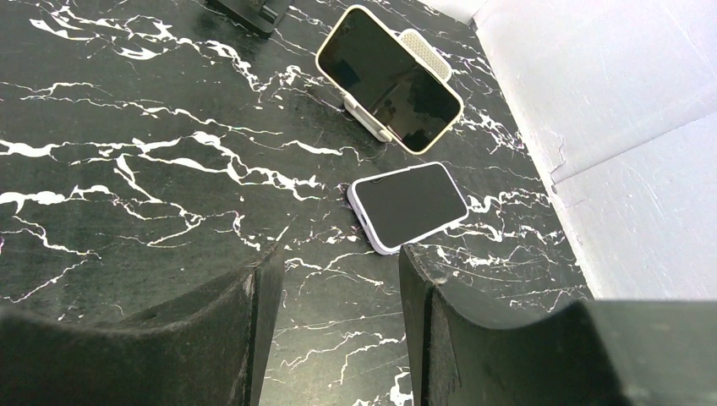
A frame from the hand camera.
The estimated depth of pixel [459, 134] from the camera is 51.3 cm.
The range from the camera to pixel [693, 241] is 46.1 cm.
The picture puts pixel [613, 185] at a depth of 53.4 cm.
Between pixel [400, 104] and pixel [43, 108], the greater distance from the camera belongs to pixel [400, 104].
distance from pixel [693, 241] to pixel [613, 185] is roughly 11.7 cm
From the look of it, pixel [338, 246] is 31.9 cm from the camera.
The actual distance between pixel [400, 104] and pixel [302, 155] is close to 11.4 cm.
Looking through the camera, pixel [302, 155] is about 34.2 cm away.
